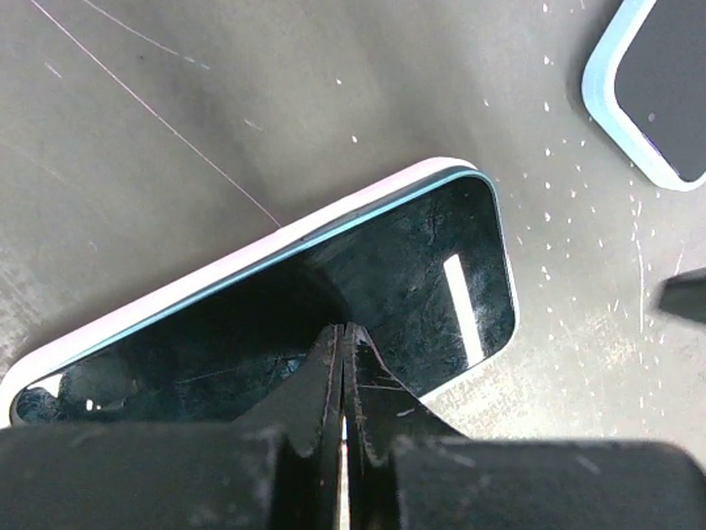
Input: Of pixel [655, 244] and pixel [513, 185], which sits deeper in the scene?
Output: pixel [655, 244]
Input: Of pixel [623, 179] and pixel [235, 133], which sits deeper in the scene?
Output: pixel [623, 179]
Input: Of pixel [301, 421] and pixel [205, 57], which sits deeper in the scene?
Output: pixel [205, 57]
